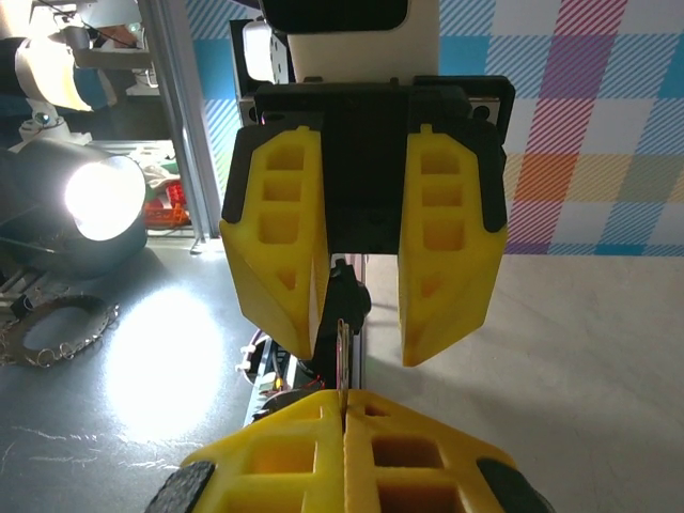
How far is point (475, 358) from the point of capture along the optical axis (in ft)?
1.777

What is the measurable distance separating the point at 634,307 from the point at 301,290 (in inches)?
26.95

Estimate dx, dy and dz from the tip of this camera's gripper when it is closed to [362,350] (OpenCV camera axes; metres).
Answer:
(0.033, 0.087, 0.466)

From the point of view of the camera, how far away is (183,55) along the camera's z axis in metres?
0.628

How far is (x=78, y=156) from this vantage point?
0.554 m

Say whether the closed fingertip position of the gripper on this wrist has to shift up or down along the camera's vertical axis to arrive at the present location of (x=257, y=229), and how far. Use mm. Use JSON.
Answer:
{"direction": "up", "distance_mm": 42}

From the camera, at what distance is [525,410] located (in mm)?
476

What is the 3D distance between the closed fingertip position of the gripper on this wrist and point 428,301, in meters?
0.032

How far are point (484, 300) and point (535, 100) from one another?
0.645 meters

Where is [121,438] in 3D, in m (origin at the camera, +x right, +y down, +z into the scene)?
(-0.237, 0.199, 0.457)

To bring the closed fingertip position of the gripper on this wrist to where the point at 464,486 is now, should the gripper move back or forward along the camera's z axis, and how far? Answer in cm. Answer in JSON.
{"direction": "back", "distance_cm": 3.6}

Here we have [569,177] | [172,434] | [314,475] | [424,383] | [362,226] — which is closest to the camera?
[314,475]

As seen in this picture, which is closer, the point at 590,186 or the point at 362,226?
the point at 362,226

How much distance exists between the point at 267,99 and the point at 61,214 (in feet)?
1.804

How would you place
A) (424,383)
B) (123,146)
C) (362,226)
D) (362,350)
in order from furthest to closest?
(123,146) → (362,350) → (424,383) → (362,226)

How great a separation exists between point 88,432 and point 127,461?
68 mm

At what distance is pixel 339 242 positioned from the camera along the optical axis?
0.559ft

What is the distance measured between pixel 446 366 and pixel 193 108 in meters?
0.543

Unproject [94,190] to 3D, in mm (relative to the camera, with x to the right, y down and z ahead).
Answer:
(-336, -93, 578)

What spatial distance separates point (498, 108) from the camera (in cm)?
14.8

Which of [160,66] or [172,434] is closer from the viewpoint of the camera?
[172,434]

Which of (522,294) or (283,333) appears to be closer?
(283,333)

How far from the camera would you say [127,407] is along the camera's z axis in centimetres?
49.0

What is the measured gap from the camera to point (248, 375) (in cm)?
52.7

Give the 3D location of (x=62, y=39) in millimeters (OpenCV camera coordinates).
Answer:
(-533, -426, 808)

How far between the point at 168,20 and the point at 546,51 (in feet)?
1.786

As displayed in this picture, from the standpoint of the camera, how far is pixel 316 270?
11.4 centimetres
